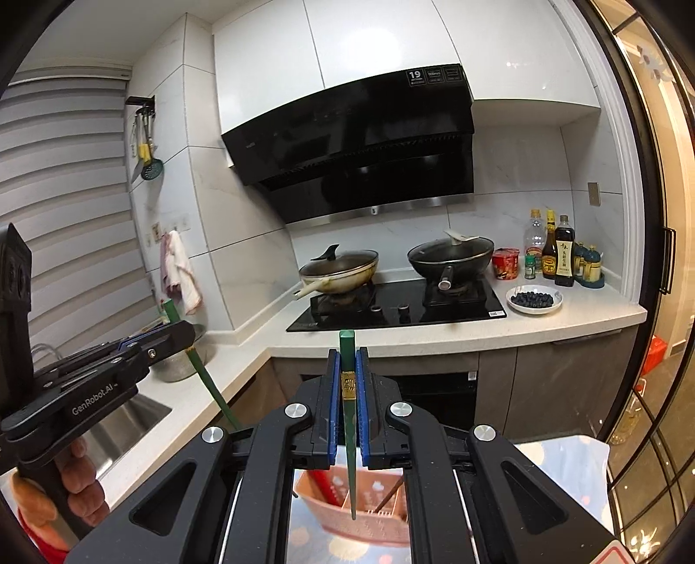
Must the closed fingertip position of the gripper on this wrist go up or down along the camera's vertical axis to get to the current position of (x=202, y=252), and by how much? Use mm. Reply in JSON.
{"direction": "up", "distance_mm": 173}

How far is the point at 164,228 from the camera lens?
0.865 m

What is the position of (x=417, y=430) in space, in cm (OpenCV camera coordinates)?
(1.9, 3.8, 6.6)

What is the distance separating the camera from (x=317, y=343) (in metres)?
0.838

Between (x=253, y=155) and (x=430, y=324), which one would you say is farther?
(x=253, y=155)

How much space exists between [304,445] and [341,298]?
1.011m

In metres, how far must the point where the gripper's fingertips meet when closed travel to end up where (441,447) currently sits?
0.075

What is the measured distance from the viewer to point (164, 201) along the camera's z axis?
0.824 meters

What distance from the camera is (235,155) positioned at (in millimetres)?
890

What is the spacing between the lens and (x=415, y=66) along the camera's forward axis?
59.8cm

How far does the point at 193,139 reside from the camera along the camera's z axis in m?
0.735

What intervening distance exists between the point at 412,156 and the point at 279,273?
2.585 ft

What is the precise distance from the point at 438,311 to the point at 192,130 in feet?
3.568

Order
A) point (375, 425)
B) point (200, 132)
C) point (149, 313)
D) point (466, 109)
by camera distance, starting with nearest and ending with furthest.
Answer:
1. point (375, 425)
2. point (466, 109)
3. point (200, 132)
4. point (149, 313)

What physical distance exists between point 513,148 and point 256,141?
42.76 inches

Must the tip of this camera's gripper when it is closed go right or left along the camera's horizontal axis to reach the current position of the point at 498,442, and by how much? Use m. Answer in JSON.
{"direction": "right", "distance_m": 0.039}

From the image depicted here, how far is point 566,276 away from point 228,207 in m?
1.326

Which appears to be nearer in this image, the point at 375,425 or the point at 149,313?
the point at 375,425

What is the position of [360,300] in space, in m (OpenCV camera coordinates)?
(0.044, 0.037, 1.063)

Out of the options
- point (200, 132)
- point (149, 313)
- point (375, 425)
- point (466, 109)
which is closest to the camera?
point (375, 425)

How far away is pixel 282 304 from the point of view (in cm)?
122.8

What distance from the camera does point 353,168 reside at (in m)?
1.001

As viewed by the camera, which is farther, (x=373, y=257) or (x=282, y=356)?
(x=373, y=257)

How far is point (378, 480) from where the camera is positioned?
28.9 centimetres

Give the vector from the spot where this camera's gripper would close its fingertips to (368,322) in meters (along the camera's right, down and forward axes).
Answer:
(0.063, 0.068, 0.768)

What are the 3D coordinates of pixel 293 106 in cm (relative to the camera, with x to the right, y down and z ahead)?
(-19.0, -62.8, 74.0)

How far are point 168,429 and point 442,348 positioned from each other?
0.769 meters
